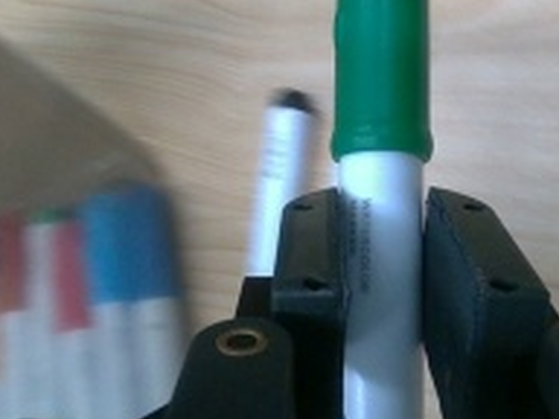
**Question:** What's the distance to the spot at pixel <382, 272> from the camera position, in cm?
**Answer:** 9.7 cm

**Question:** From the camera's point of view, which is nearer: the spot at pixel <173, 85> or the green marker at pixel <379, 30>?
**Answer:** the green marker at pixel <379, 30>

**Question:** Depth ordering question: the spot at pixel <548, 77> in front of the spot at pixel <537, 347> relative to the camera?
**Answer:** no

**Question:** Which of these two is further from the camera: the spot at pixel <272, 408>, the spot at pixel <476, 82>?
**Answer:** the spot at pixel <476, 82>

